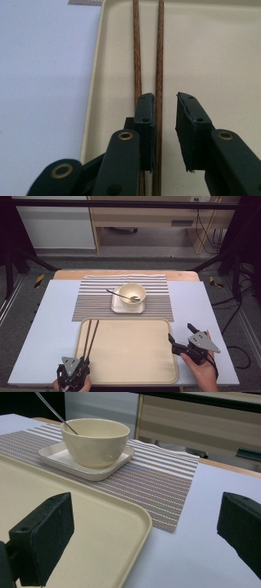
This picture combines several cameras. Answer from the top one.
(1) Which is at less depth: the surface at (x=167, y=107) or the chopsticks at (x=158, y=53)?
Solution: Closer: the surface at (x=167, y=107)
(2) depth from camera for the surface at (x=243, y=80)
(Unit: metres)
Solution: Looks like 0.157 metres.
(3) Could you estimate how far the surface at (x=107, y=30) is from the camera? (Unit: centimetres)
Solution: 19.3 centimetres from the camera.
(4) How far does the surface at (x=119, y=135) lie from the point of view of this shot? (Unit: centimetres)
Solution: The surface at (x=119, y=135) sits about 7.0 centimetres away.
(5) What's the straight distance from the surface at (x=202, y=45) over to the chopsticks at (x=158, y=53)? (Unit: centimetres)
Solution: It comes to 5.3 centimetres.
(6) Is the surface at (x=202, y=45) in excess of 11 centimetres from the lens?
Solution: yep
